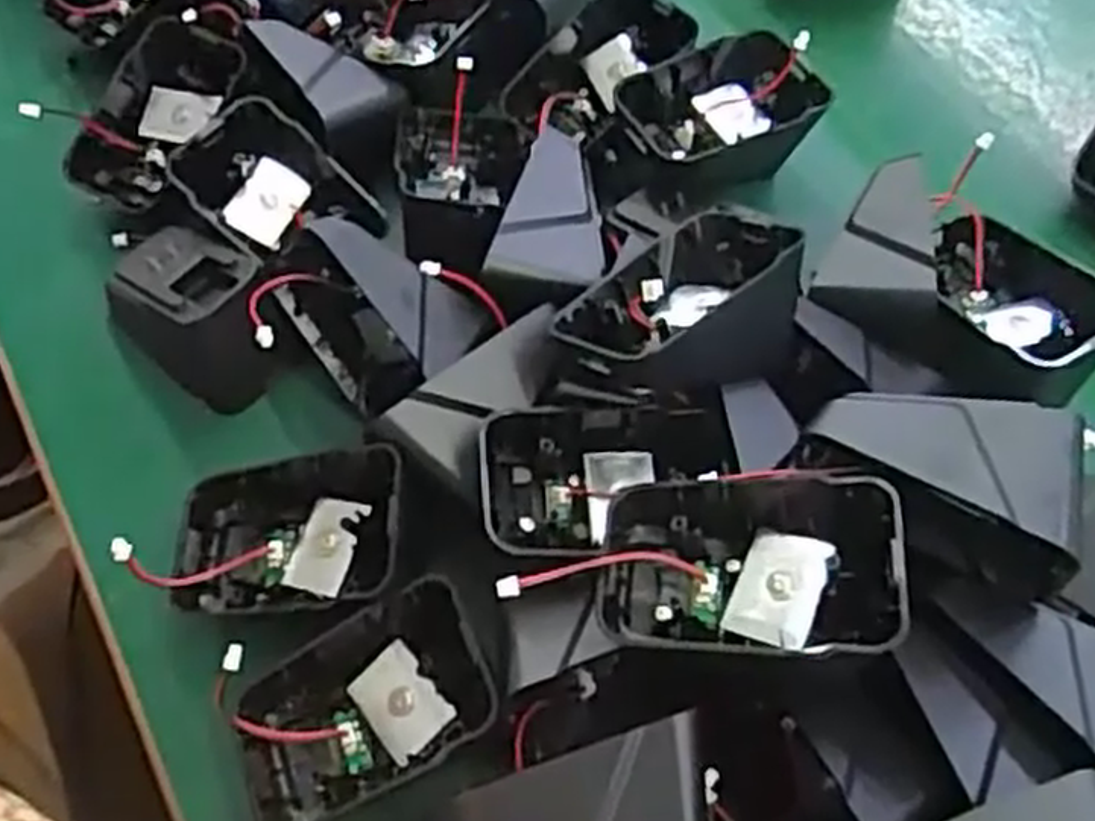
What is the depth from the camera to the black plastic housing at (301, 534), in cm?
32.4
